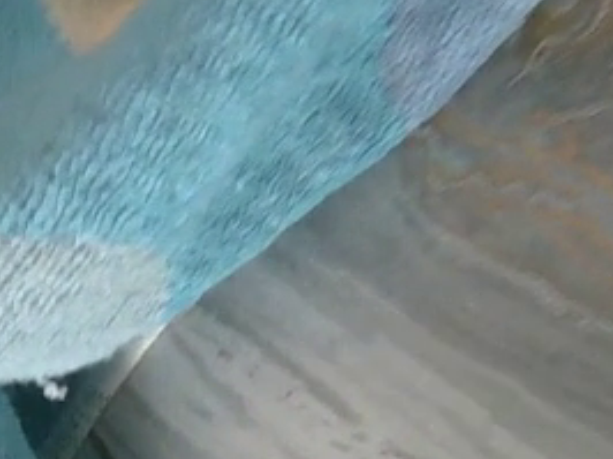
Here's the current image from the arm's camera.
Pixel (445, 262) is 0.0cm above the floor.
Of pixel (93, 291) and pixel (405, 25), pixel (93, 291) is higher.
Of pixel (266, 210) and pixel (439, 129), pixel (266, 210) is higher.
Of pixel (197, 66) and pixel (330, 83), pixel (197, 66) is higher.
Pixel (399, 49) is 2.2cm above the floor.
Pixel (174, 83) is 5.4cm above the floor.
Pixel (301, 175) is 2.2cm above the floor.
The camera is 14.6cm above the floor.
